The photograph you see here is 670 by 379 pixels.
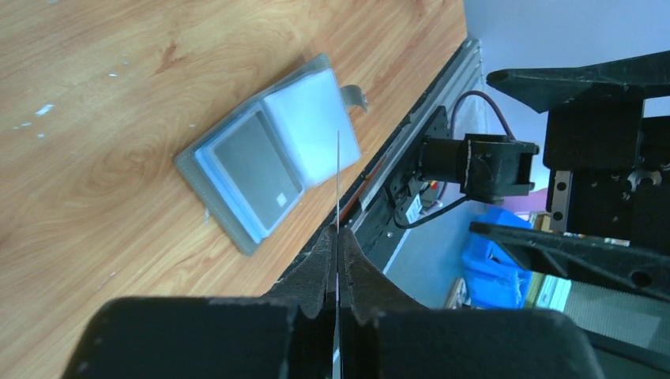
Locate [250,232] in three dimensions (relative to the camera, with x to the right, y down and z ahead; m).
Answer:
(-0.073, 0.032, 0.277)

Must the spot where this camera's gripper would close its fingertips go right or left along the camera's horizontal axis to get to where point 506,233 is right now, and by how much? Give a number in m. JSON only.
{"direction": "right", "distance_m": 0.086}

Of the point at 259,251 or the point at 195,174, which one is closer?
the point at 195,174

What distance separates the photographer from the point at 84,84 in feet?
0.602

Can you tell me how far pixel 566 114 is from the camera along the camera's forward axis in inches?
8.55

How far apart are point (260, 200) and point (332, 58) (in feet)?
0.531

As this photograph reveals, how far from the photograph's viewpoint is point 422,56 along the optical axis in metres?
0.484

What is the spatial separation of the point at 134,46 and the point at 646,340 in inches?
190.03

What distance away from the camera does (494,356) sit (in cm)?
3.0

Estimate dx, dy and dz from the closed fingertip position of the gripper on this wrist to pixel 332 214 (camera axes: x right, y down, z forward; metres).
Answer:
(-0.008, 0.006, 0.226)

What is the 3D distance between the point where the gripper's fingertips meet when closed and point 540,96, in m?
0.143

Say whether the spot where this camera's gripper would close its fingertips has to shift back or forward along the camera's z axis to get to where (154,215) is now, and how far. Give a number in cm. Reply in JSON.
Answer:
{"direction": "forward", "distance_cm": 7.4}

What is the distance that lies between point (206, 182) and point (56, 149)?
0.086m

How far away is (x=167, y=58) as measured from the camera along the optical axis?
21.6 cm

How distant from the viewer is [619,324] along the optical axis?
3593 millimetres

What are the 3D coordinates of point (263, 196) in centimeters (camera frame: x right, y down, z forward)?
(-6.3, 0.3, 27.9)

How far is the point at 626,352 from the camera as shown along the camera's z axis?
11.061ft

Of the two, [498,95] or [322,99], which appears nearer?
[322,99]

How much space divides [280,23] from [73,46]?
0.494 ft

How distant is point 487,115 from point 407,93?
1.209ft

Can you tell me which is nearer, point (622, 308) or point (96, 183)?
point (96, 183)

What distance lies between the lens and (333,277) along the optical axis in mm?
89

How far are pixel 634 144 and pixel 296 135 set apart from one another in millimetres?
227

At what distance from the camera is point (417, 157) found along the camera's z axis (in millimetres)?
494

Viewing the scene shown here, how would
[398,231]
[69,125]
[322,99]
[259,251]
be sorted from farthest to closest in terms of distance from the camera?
[398,231] → [259,251] → [322,99] → [69,125]

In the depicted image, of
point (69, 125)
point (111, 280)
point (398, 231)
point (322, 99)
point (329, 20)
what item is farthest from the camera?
point (398, 231)

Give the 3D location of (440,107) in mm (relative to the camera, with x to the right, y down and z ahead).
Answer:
(159, -136, 545)
